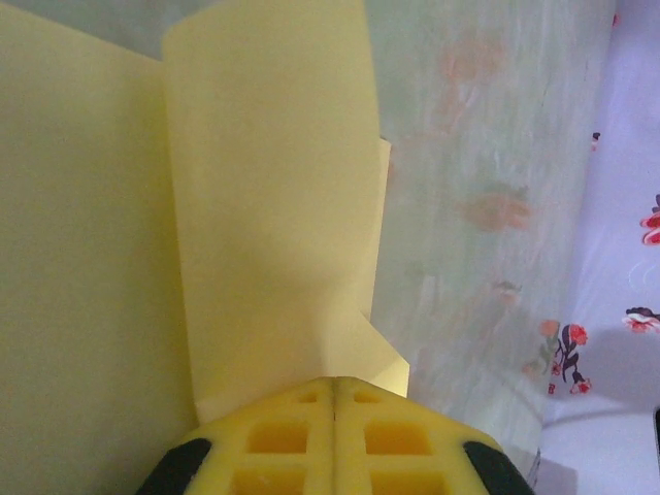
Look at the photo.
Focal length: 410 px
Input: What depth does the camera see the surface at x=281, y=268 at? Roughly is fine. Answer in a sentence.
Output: The distance between the lens and the surface at x=281, y=268 is 7 cm.
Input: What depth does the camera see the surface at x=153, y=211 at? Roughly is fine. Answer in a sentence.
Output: The distance between the lens and the surface at x=153, y=211 is 6 cm.
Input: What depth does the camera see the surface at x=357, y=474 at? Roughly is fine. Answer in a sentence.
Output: The distance between the lens and the surface at x=357, y=474 is 6 cm.
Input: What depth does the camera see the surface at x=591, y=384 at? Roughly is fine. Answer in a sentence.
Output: The distance between the lens and the surface at x=591, y=384 is 59 cm.
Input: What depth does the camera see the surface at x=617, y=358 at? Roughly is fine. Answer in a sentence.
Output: The distance between the lens and the surface at x=617, y=358 is 57 cm.
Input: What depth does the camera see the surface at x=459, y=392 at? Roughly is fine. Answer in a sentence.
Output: The distance between the lens and the surface at x=459, y=392 is 20 cm.
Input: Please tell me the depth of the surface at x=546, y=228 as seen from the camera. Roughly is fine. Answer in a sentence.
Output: The surface at x=546, y=228 is at a depth of 35 cm.
